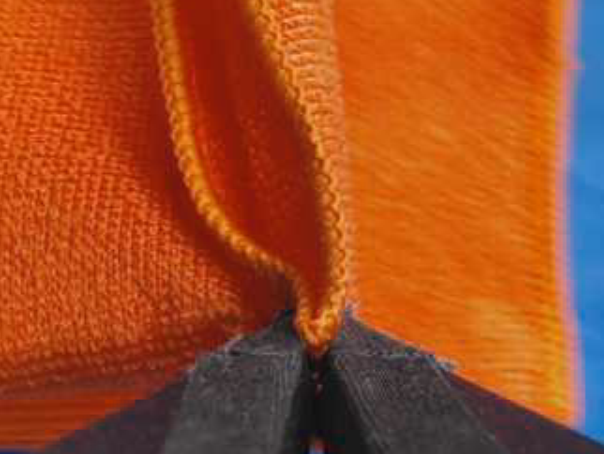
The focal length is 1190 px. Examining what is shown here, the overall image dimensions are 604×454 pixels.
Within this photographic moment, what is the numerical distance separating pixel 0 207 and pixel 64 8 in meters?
0.033

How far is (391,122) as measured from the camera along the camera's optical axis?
0.216 metres

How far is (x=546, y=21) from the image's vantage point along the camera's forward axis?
223 millimetres

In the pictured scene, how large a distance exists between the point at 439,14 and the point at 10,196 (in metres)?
0.090

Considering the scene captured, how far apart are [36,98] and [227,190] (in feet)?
0.113

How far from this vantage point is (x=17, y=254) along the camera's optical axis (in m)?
0.173

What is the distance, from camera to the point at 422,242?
0.208 m

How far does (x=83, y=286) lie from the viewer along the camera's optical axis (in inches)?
6.72

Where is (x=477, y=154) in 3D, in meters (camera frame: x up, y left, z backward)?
(0.013, -0.031, -0.215)

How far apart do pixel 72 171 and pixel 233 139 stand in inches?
0.98

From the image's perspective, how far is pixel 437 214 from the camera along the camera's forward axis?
210 millimetres

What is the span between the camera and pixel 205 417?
102 millimetres

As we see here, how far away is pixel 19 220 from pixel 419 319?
0.069 metres

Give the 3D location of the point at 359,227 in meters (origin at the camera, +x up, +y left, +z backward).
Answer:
(0.000, -0.010, -0.208)

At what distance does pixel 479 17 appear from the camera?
8.80 inches

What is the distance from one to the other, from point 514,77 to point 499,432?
0.134m

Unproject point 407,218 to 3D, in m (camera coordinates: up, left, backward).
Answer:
(0.001, -0.018, -0.209)

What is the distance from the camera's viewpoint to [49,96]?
18.1 centimetres
